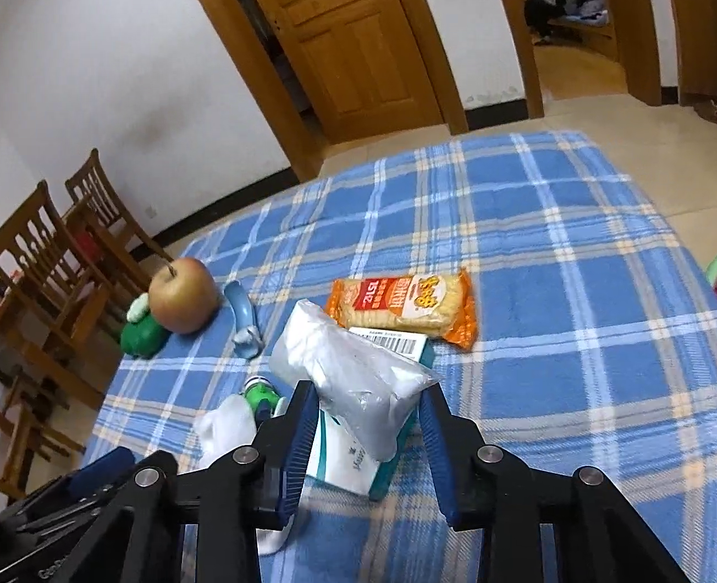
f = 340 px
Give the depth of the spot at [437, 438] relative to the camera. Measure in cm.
8.5 cm
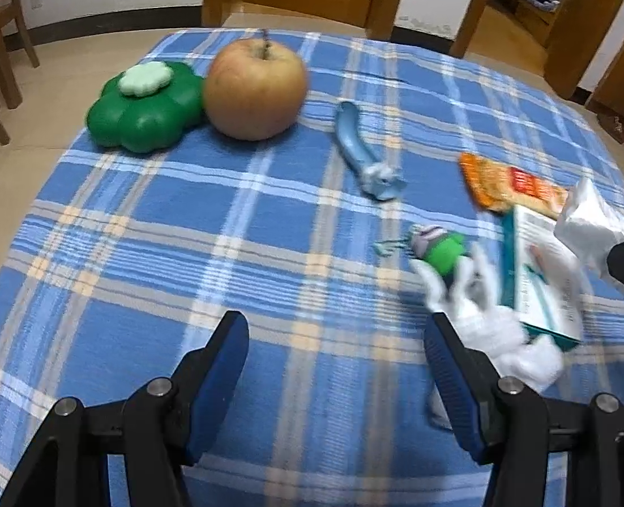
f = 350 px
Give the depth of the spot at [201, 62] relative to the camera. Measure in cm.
27.4 cm
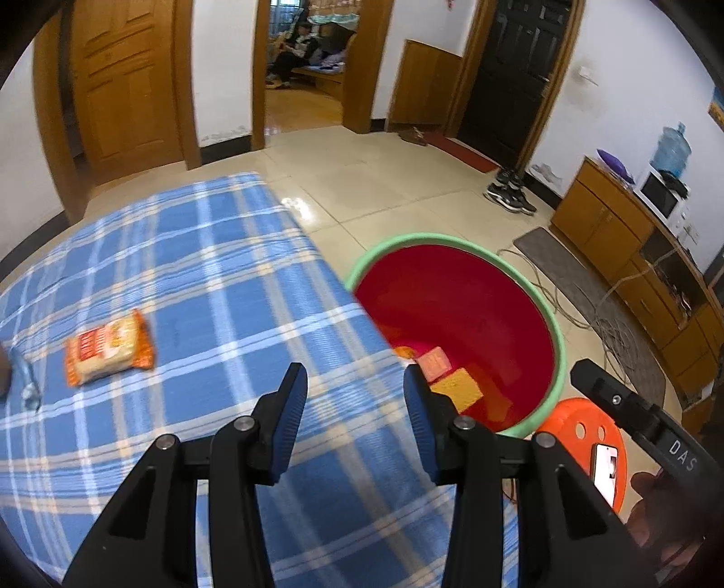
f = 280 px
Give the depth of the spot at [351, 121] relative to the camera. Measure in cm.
200.1 cm
